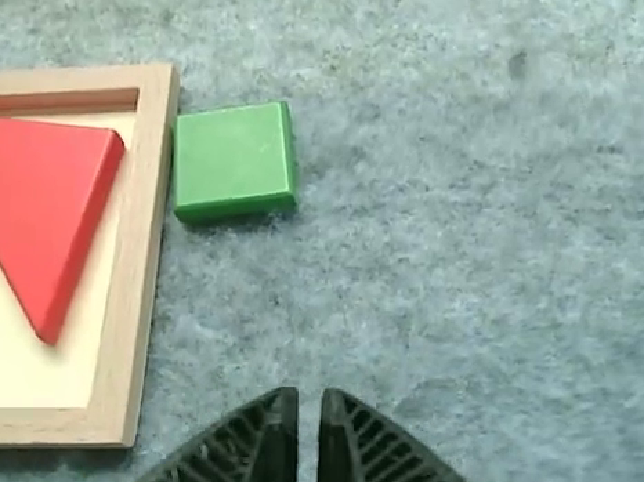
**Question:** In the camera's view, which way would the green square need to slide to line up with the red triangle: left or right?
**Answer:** Left.

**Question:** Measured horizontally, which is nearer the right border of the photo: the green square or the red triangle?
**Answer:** The green square.

